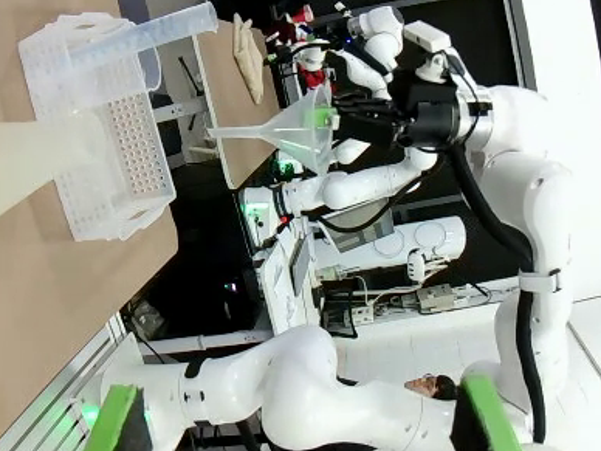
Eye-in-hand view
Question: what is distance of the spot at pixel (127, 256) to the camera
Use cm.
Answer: 82.0

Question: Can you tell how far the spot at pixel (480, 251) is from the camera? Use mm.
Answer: 5064

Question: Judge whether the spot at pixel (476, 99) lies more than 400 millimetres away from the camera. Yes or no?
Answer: yes

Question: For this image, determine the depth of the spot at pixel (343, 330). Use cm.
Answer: 456.5

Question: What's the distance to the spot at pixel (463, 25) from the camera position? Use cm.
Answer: 468.1

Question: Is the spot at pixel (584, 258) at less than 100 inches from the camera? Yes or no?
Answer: no

